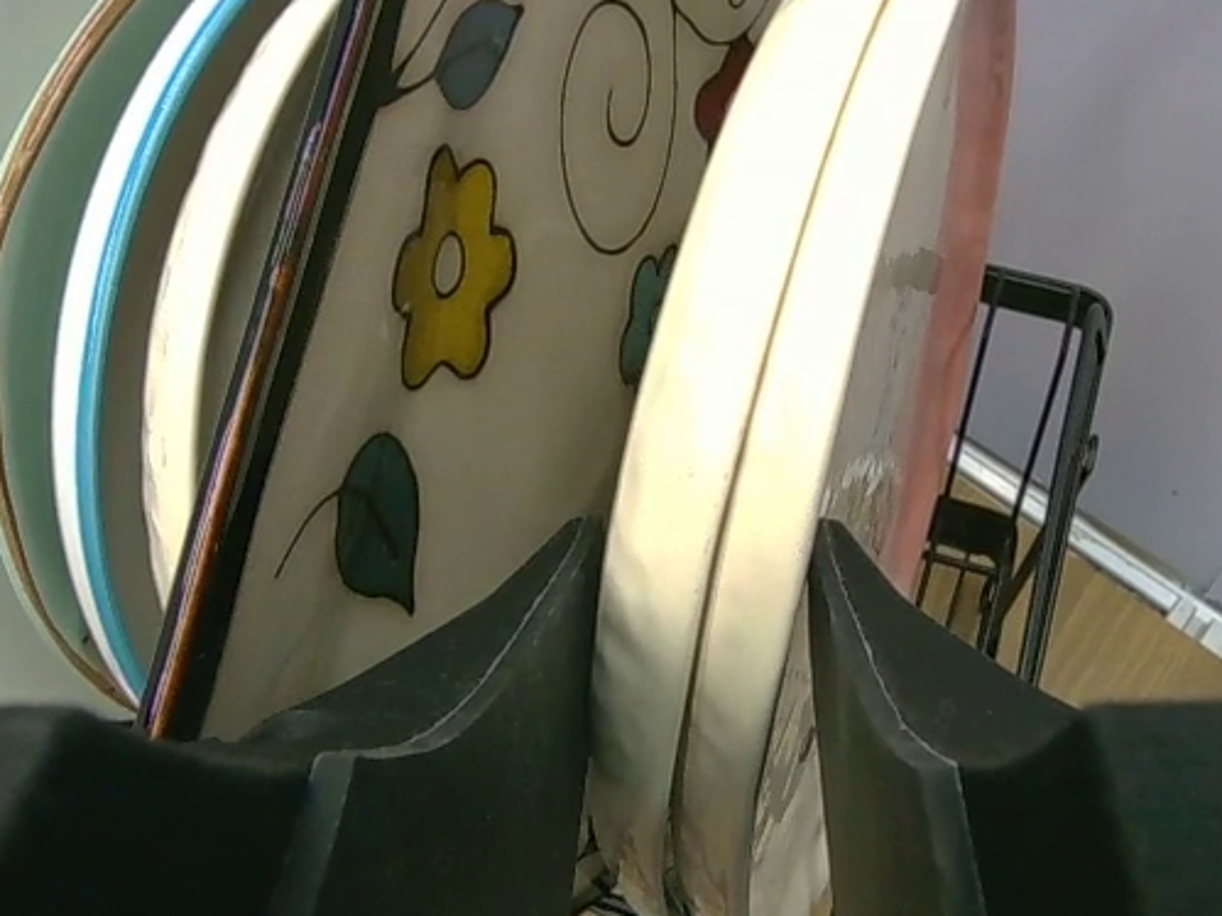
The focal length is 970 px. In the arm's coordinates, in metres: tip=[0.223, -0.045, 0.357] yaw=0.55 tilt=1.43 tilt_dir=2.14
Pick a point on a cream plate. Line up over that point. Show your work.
Cream plate: at (231, 204)
Where the gripper would land: (702, 546)
Error right in the picture ≈ -0.058 m
Error up in the picture ≈ 0.031 m
Picture right, in the arm's axes = (cos(yaw), sin(yaw)) = (cos(0.55), sin(0.55)) = (0.853, 0.523)
Picture up, in the arm's axes = (-sin(yaw), cos(yaw)) = (-0.523, 0.853)
Move = error right · picture right + error up · picture up = -0.058 · (0.853, 0.523) + 0.031 · (-0.523, 0.853) = (-0.066, -0.004) m
Goal = tip + move = (0.223, -0.045) + (-0.066, -0.004) = (0.157, -0.049) m
Distance to move = √((-0.066)² + (-0.004)²) = 0.066 m
Lined up to begin with (within 0.02 m)? 0.066 ≥ 0.02, so no
